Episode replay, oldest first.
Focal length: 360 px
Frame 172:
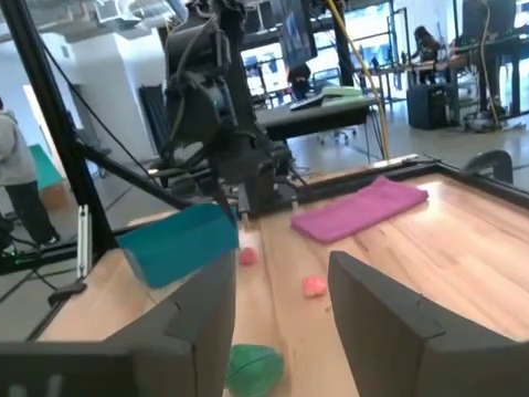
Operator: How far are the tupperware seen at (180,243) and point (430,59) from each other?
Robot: 4.64 m.
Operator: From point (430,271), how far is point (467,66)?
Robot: 4.45 m.
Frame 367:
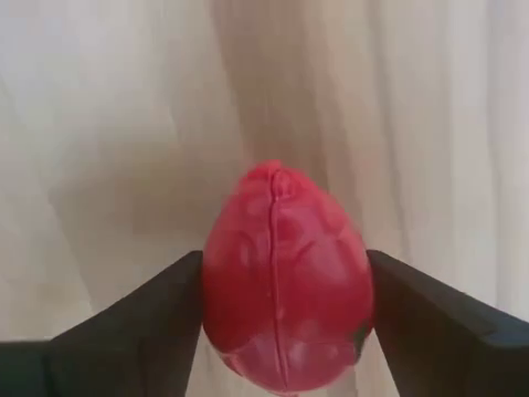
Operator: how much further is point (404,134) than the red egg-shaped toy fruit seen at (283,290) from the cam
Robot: 0.05 m.
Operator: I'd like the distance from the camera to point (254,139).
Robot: 0.12 m.
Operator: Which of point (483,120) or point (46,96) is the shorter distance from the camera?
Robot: Point (46,96).
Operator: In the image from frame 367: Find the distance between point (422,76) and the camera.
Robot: 0.13 m.
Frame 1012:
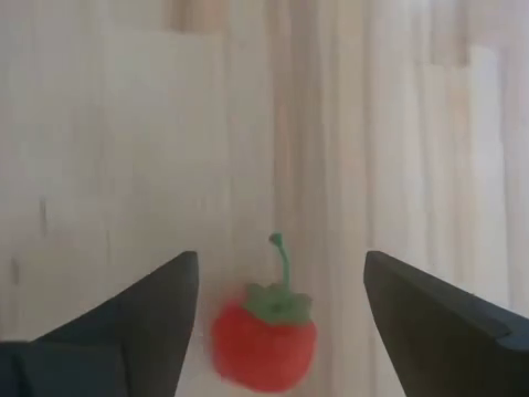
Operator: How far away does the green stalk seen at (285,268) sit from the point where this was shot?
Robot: 0.16 m.
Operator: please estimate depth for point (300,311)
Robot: 0.16 m.
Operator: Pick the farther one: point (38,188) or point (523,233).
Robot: Point (523,233).
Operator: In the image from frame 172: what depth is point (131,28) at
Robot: 4.36 m.
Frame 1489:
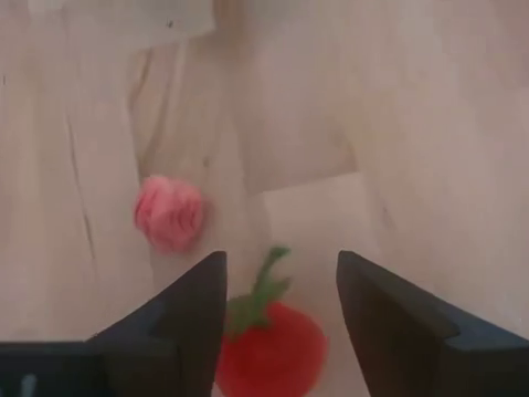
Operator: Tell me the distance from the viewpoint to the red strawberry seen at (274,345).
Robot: 0.12 m.
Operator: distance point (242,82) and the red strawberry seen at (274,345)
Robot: 0.11 m.
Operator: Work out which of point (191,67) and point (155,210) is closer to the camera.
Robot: Point (155,210).
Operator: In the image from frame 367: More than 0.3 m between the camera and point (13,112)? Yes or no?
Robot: No.
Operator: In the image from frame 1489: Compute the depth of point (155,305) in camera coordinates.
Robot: 0.07 m.
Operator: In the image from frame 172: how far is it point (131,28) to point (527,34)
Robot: 4.56 m.
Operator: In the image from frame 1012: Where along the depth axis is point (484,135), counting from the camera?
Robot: 0.20 m.
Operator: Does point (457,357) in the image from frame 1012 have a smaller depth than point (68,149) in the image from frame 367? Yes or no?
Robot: Yes.
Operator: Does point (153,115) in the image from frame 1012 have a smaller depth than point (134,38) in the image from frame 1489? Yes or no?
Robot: Yes.
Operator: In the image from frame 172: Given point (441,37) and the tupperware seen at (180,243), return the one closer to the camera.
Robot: The tupperware seen at (180,243).
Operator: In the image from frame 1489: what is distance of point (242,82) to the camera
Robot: 0.16 m.
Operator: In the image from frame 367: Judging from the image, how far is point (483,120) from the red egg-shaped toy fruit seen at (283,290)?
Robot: 0.11 m.
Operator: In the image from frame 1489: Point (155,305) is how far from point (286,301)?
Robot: 0.08 m.
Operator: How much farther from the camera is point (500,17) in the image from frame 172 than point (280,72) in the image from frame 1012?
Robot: 3.72 m.
